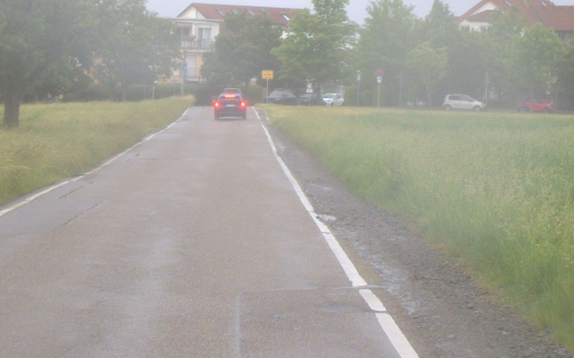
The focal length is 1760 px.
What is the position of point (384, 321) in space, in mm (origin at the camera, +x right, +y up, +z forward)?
(700, -1021, 12666)

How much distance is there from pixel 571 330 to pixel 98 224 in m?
10.2

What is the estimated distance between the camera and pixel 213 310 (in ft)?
42.8

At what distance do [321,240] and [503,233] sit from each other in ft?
11.4

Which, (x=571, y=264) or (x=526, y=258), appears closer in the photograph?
(x=571, y=264)

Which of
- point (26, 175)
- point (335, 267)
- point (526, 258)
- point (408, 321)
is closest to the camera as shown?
point (408, 321)

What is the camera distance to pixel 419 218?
22815 mm

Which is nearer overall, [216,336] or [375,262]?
[216,336]

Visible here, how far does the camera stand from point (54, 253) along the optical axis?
17.3m

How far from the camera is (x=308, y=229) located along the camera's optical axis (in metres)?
21.1

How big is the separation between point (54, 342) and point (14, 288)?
10.0 feet

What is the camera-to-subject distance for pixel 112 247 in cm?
1819

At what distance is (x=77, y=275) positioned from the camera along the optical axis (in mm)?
15303

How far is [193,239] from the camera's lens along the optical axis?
62.1 ft

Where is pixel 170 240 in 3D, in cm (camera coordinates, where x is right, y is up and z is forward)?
(-126, -66, 1893)

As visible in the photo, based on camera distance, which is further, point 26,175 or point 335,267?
point 26,175

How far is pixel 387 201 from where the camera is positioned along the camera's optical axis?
86.1ft

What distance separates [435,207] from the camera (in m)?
22.1

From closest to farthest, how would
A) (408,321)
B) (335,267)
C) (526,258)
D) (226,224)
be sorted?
(408,321)
(526,258)
(335,267)
(226,224)

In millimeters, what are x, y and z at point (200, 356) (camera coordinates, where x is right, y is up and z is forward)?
(-531, -1083, 10840)

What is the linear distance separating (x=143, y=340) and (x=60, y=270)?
15.9 ft

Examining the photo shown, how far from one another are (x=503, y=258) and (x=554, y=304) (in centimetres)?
329

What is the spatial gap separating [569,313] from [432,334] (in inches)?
38.0
